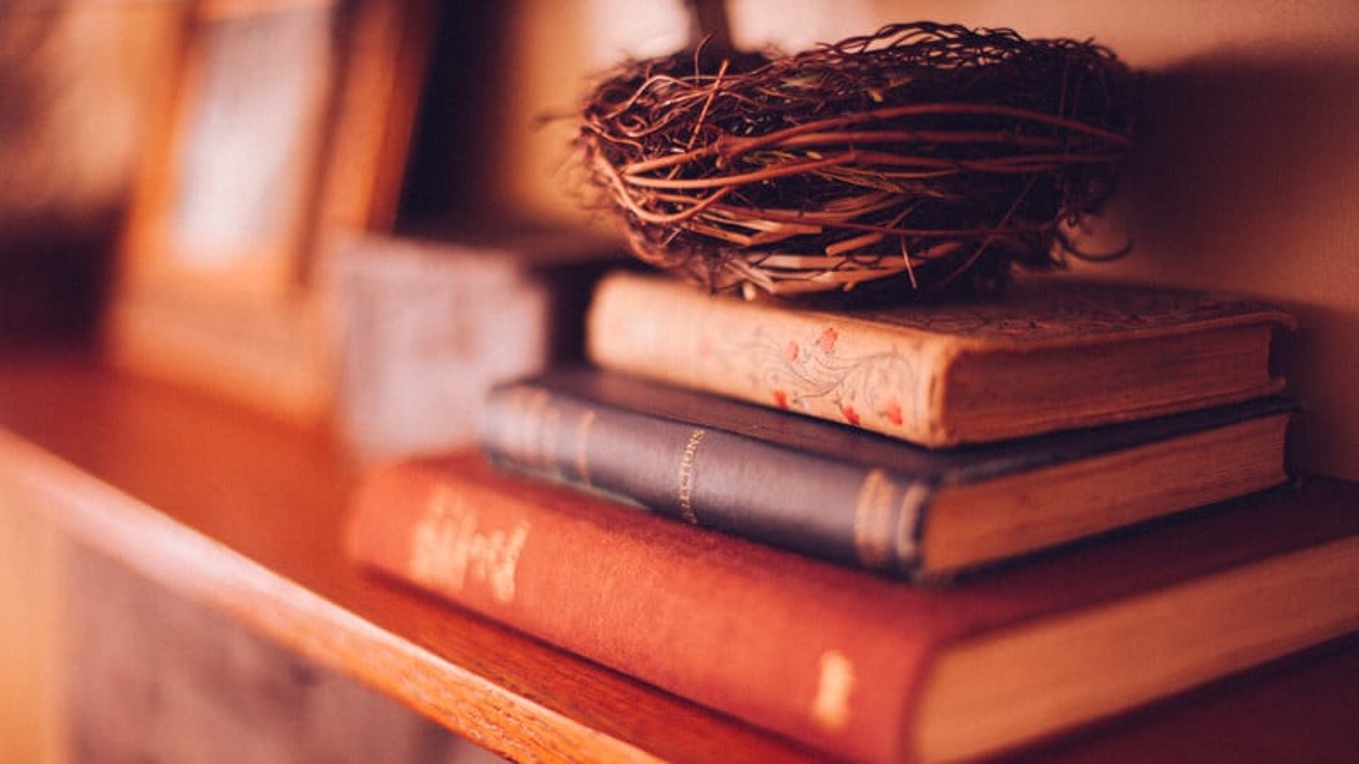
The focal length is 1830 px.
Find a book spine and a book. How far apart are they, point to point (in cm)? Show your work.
Book spine: pixel (711, 476), depth ~ 47.9 cm
Book: pixel (872, 469), depth ~ 44.1 cm
Gap in the image plane ~ 3.8 cm
Depth gap = 47.9 - 44.1 = 3.8 cm
Distance = sqrt(gap in the image plane**2 + depth gap**2) = sqrt(3.8**2 + 3.8**2) = 5.4 cm
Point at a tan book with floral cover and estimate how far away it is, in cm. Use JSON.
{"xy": [946, 354], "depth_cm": 44.5}
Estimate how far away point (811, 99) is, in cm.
46.4
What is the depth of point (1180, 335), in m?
0.484
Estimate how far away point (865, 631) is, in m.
0.424
